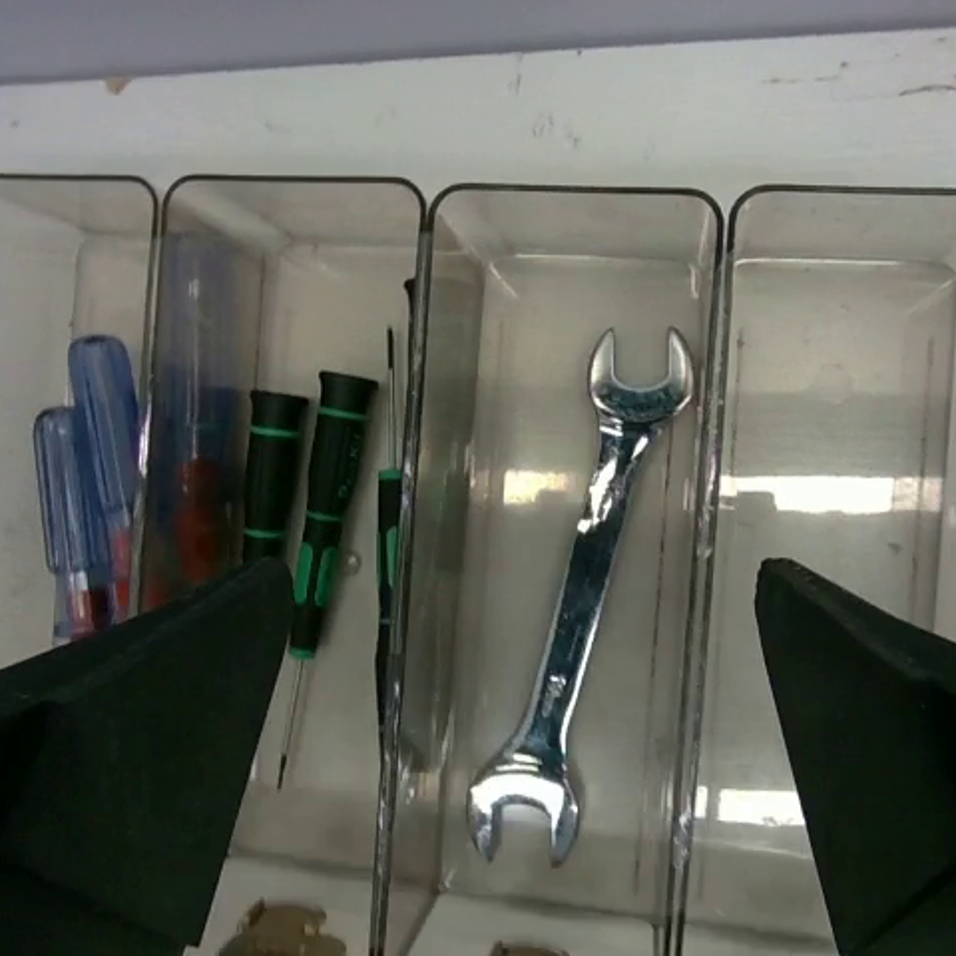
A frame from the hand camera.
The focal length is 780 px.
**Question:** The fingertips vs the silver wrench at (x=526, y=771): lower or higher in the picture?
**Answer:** In the picture, the fingertips appear higher than the silver wrench at (x=526, y=771).

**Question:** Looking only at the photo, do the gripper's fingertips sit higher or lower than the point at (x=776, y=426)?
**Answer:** In the photo, the gripper's fingertips appear lower than the point at (x=776, y=426).

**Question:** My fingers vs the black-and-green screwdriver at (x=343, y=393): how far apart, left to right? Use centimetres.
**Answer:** 6.1 cm left, more or less.

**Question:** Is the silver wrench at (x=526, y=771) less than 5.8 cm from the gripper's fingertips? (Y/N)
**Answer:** N

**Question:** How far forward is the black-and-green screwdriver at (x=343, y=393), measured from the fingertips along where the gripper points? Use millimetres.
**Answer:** It's 101 mm.

